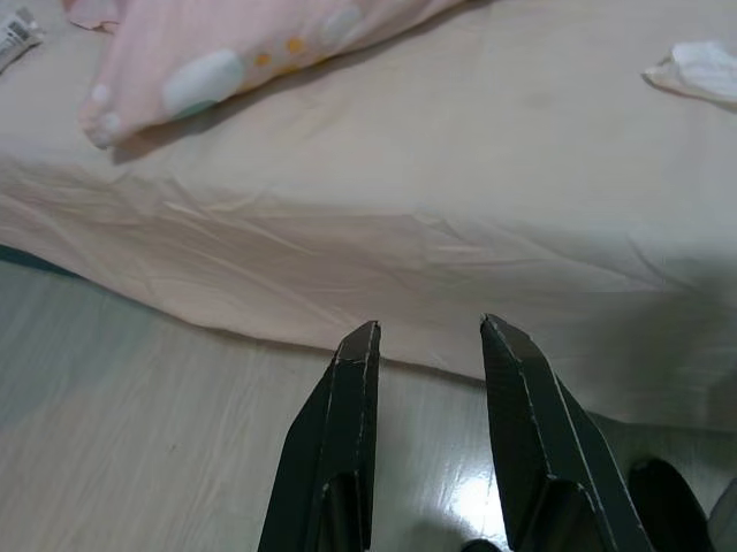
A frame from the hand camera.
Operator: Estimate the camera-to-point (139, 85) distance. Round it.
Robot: About 36 centimetres.
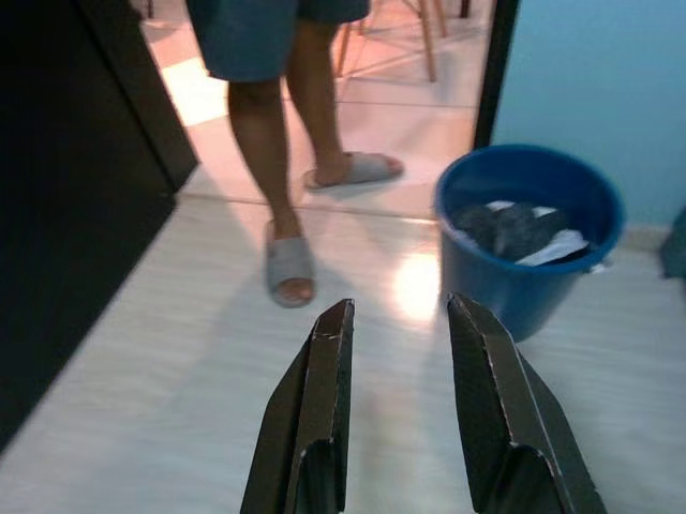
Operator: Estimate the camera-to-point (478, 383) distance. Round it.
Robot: About 8 centimetres.
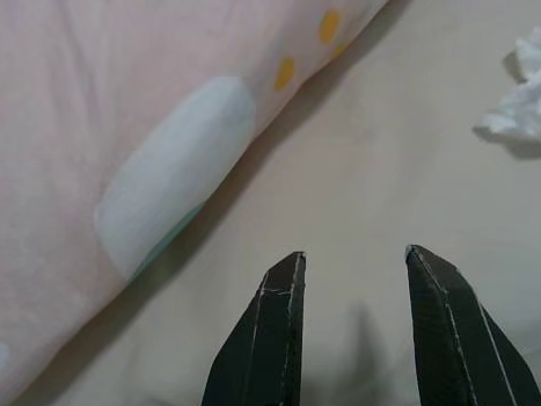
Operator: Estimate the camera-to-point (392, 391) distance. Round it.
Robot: About 16 centimetres.
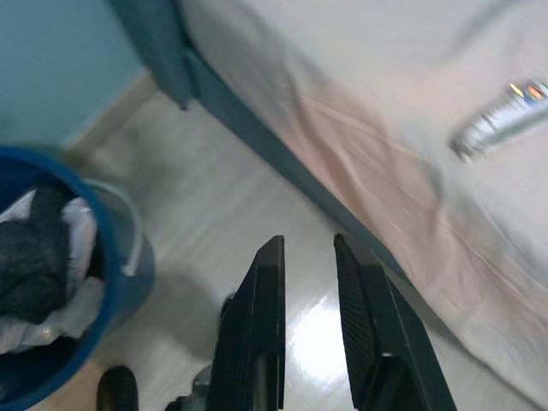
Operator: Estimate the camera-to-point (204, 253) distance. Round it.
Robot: About 68 centimetres.
